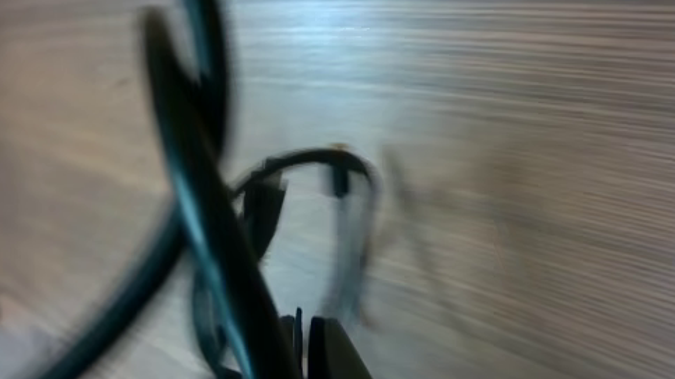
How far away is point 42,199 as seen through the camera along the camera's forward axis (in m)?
0.451

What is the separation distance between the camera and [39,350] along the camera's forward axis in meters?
0.542

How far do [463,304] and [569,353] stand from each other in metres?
0.052

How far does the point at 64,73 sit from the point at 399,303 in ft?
1.128

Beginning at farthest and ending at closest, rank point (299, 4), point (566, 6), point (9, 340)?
1. point (9, 340)
2. point (299, 4)
3. point (566, 6)

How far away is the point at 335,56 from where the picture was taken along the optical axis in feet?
0.817

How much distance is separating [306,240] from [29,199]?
357 mm

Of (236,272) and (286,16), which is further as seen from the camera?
(286,16)

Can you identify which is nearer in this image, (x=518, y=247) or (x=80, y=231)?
(x=518, y=247)

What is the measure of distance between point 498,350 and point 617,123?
127mm

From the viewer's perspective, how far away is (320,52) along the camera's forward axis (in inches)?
9.97

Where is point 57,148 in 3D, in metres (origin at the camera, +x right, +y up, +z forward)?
(-0.268, 0.039, 0.415)

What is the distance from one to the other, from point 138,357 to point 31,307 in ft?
0.678

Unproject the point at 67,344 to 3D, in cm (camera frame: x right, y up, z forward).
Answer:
(-30.6, -17.7, 49.9)

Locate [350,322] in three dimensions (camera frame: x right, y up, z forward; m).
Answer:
(0.008, -0.083, 0.288)

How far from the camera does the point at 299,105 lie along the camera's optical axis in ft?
0.882

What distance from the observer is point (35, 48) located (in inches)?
15.61

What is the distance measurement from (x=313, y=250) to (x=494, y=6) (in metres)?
0.171

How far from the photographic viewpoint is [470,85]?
21.8 cm

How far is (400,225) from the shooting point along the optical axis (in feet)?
0.834

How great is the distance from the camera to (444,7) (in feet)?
0.706

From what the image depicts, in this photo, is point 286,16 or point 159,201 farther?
point 159,201

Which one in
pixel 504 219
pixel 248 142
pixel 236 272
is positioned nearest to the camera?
pixel 236 272
